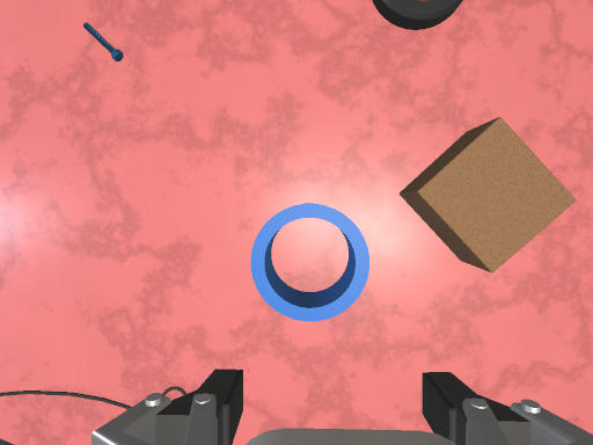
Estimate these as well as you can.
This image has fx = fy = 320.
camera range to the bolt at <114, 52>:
0.302 m
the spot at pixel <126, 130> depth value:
0.316 m
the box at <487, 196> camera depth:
0.251 m
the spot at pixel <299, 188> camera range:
0.312 m
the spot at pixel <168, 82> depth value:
0.311 m
